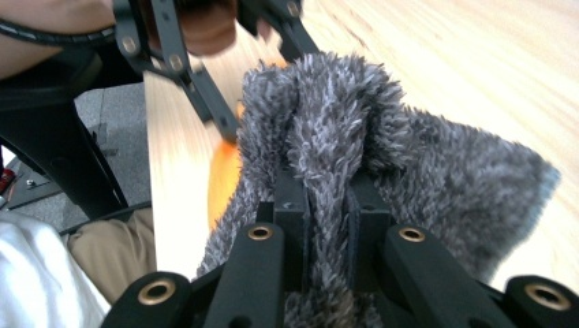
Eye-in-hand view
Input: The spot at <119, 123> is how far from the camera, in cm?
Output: 139.6 cm
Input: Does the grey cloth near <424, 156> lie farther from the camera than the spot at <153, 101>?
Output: no
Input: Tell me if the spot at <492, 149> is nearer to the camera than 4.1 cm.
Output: no
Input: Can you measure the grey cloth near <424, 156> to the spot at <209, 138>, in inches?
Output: 9.4 in
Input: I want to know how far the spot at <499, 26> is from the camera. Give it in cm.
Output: 34.3 cm
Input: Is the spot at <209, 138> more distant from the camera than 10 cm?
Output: yes
